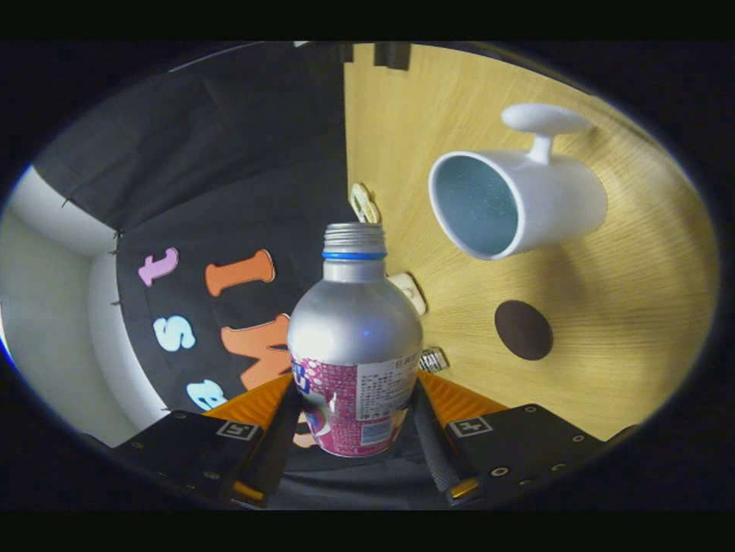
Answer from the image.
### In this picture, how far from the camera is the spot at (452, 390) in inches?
4

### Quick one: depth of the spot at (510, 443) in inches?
2

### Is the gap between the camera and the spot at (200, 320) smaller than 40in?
Yes

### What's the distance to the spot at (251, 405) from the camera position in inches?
3

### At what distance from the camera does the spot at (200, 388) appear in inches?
25

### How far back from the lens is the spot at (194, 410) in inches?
24

